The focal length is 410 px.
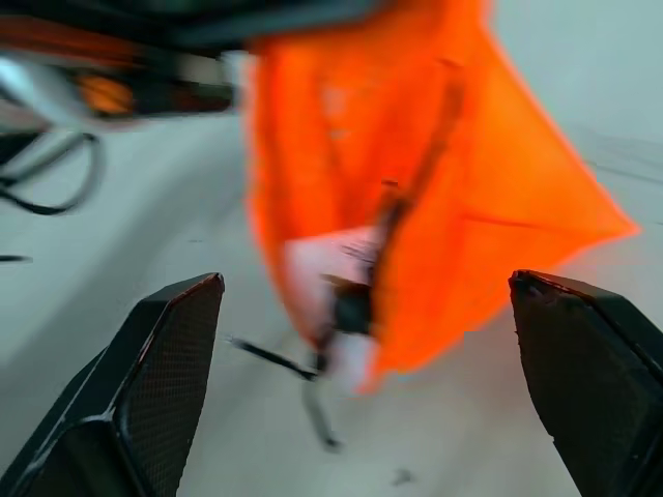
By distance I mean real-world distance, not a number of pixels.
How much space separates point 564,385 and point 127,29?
13.1cm

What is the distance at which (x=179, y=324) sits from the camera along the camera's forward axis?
76mm

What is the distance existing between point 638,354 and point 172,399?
0.076 m

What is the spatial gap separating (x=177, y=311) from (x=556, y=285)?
0.074m

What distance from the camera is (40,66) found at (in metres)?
0.109

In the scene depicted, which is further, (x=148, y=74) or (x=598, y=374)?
(x=148, y=74)

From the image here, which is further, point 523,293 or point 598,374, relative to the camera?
point 523,293

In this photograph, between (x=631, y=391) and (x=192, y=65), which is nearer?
(x=631, y=391)

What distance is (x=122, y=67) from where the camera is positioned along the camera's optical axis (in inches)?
4.39

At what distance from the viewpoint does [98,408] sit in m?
0.057

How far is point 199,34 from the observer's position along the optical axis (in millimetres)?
111

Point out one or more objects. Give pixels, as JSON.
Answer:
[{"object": "white tube", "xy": [316, 269]}, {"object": "pouch", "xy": [496, 187]}]

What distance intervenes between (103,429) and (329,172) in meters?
0.091

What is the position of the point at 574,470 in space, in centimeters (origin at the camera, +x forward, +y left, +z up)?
(7.4, -4.5, -4.0)

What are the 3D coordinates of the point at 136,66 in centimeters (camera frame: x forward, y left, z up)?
(11.2, 5.3, 5.1)

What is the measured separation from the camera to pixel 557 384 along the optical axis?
3.15 inches

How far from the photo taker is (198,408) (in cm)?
8.4

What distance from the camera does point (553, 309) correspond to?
81 millimetres
